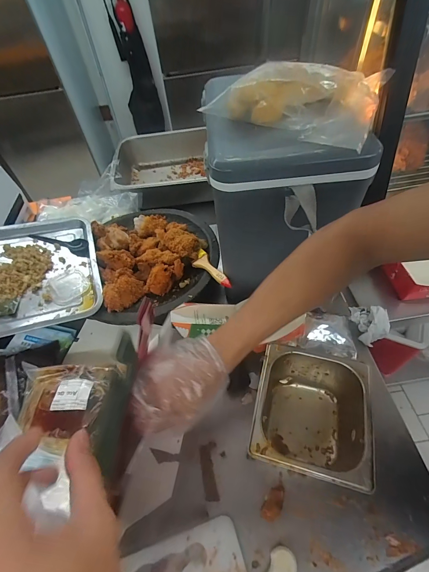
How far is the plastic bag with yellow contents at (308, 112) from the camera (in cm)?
44.0
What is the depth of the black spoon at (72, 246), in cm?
68.2
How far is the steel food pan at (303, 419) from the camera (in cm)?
45.8
